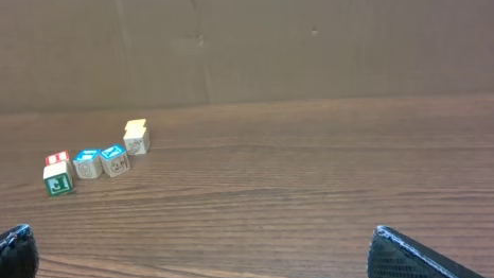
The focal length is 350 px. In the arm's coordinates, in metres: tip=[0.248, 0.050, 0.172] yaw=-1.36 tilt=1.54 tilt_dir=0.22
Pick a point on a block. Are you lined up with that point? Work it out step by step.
Block: at (112, 156)
Spot straight below the gripper: below the image
Error right in the image: about -0.148 m
Error up in the image: about 0.326 m
Image right, in the arm's axes = (cos(yaw), sin(yaw)) = (cos(-1.36), sin(-1.36)) = (0.209, -0.978)
Image up, in the arm's axes = (-sin(yaw), cos(yaw)) = (0.978, 0.209)
Move = error right * image right + error up * image up = -0.148 * (0.209, -0.978) + 0.326 * (0.978, 0.209) = (0.288, 0.213) m
Target = tip + move = (0.248, 0.050) + (0.288, 0.213) = (0.536, 0.263) m
Distance to move = sqrt(0.288^2 + 0.213^2) = 0.358 m
Lined up (within 0.02 m)? 0.358 >= 0.02, so no
